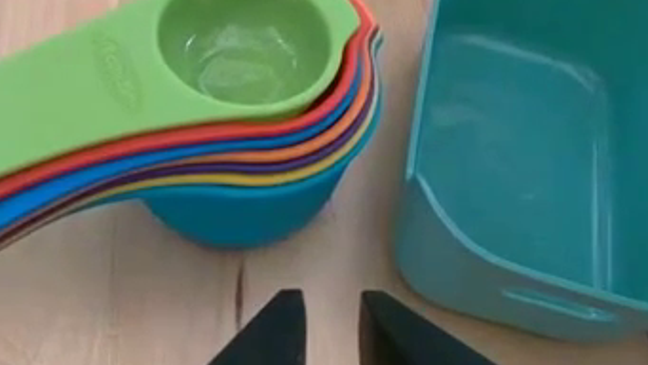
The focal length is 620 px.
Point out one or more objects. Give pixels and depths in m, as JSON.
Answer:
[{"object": "empty teal basket", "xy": [580, 130], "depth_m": 0.273}]

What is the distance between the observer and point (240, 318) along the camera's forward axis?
201 millimetres

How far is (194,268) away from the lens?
206 mm

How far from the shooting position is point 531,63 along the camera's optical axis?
0.29 m

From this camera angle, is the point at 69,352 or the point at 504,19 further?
the point at 504,19

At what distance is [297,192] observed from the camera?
0.570 ft

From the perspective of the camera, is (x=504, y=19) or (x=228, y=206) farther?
(x=504, y=19)

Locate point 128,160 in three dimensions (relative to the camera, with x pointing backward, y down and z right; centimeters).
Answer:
(-15.2, -0.5, -5.0)

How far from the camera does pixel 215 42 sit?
18.2cm

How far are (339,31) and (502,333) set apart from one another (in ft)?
0.40

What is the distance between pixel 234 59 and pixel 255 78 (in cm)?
1.0

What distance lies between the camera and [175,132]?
0.501ft

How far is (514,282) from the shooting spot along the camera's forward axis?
0.582ft

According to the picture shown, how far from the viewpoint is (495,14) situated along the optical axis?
27.8 centimetres

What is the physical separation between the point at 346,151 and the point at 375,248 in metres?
0.06

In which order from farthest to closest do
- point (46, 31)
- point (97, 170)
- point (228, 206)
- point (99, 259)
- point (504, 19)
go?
1. point (504, 19)
2. point (46, 31)
3. point (99, 259)
4. point (228, 206)
5. point (97, 170)

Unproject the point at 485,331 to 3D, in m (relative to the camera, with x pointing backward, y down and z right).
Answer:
(-0.219, 0.053, 0.057)

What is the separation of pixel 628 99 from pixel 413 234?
0.14 m
